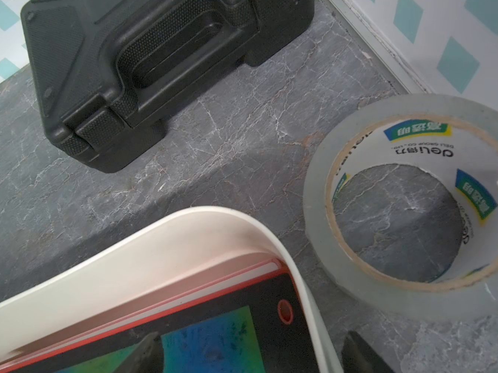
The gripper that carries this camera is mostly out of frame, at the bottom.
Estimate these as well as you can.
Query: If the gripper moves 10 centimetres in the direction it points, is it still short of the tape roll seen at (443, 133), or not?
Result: no
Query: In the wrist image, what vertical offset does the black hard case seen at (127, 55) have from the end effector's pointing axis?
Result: A correction of 10.4 centimetres up.
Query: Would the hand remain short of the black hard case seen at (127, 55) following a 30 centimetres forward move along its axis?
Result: no
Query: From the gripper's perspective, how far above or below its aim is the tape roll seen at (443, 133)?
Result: Roughly 6.4 centimetres up.
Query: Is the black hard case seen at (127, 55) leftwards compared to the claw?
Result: yes
